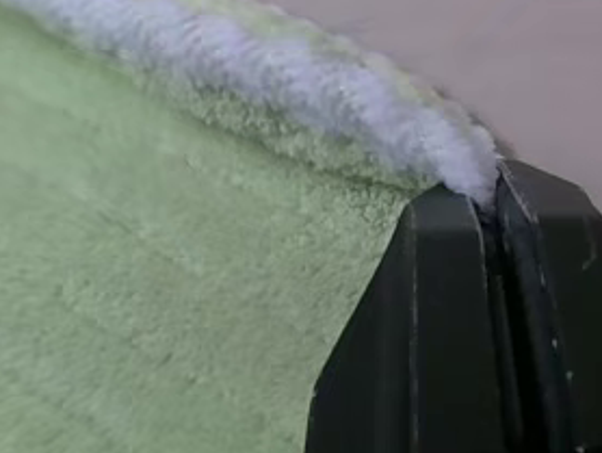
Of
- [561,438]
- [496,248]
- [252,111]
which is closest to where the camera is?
[561,438]

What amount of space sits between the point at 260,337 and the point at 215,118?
3.2cm

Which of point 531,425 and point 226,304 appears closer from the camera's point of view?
point 531,425

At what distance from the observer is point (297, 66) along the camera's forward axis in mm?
109

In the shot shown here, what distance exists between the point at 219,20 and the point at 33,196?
0.039 metres

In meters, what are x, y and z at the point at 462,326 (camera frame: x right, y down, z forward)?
(0.013, 0.008, 0.067)

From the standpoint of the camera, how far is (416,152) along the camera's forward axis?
0.097m

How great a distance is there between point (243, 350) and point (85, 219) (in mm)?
33

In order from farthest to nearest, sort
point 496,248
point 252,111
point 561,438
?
1. point 252,111
2. point 496,248
3. point 561,438

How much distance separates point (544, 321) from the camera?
0.216 feet

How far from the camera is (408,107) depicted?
0.099 m

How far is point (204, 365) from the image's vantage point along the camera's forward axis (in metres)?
0.108

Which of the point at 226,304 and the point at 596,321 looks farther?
the point at 226,304

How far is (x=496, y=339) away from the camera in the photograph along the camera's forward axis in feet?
0.233

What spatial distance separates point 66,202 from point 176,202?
1.9 centimetres

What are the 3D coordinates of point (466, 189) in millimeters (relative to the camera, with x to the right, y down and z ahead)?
(18, -4, 89)

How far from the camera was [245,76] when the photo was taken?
4.48 inches

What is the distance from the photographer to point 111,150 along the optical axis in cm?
12.8

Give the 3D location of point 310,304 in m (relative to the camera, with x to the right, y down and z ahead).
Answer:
(0.001, 0.009, 0.106)

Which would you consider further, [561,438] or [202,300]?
[202,300]

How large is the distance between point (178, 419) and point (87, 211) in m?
0.035

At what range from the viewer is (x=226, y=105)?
11.8 centimetres

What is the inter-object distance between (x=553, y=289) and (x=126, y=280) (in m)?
0.066
